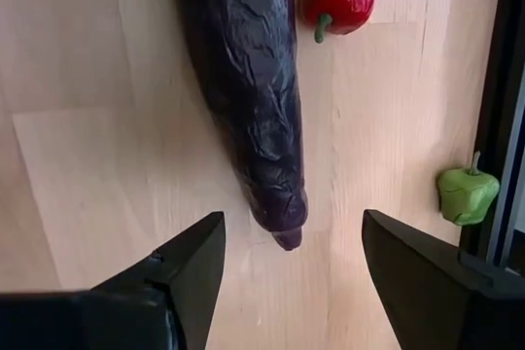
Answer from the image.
What is the distance between the camera and the small green pepper? Write numbers in words. Answer: seven inches
Looking at the image, how far left or right of the fingertips is the small green pepper? Write numbers in words. Answer: right: four inches
